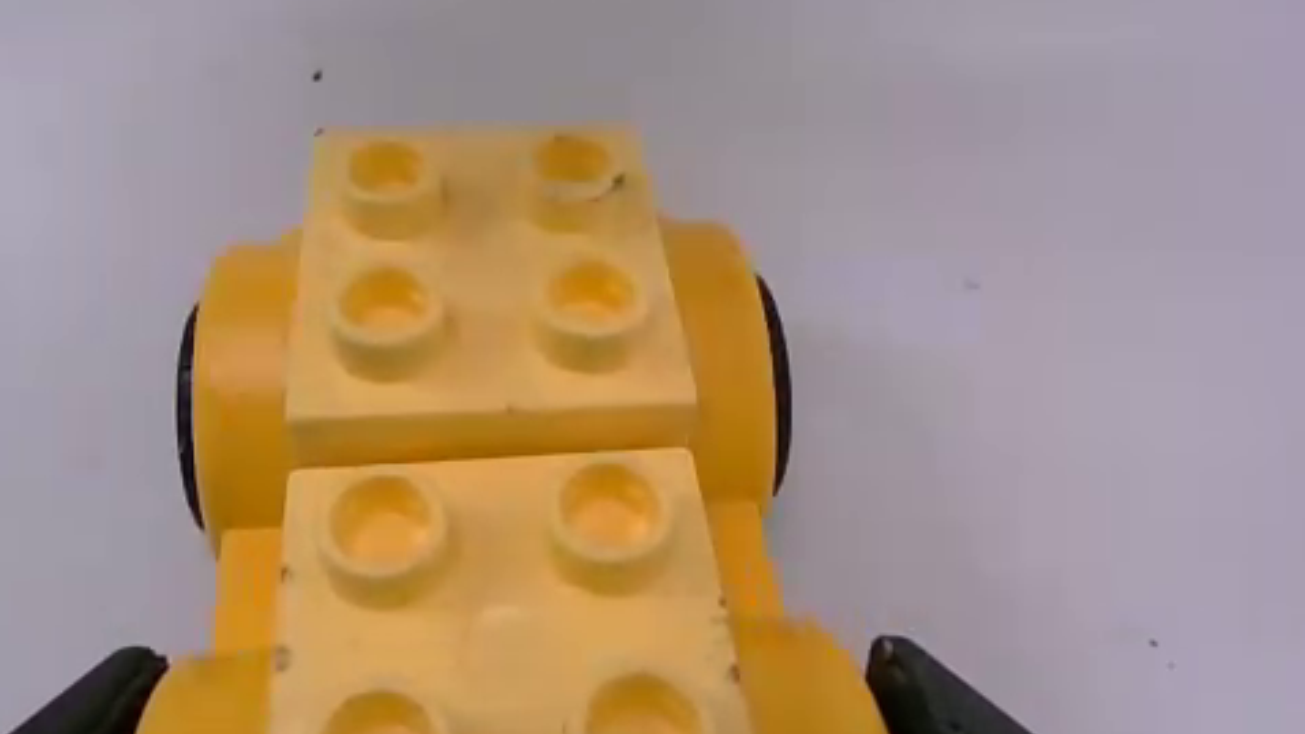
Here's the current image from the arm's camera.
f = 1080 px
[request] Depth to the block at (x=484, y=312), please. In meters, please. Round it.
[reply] It's roughly 0.09 m from the lens.
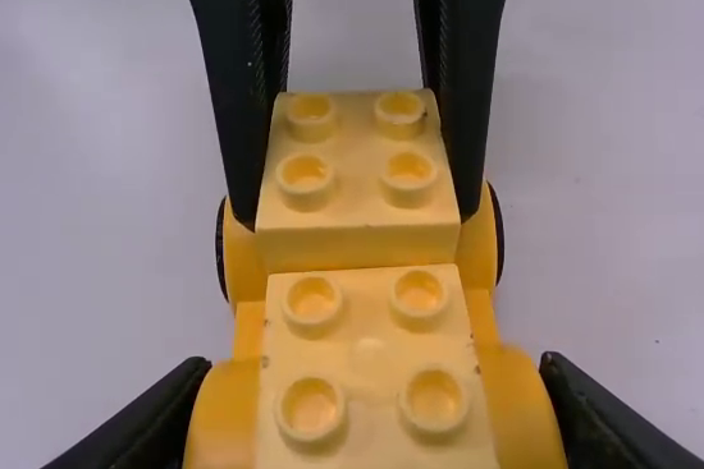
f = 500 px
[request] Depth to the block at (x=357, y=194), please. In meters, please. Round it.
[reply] It's roughly 0.08 m from the lens.
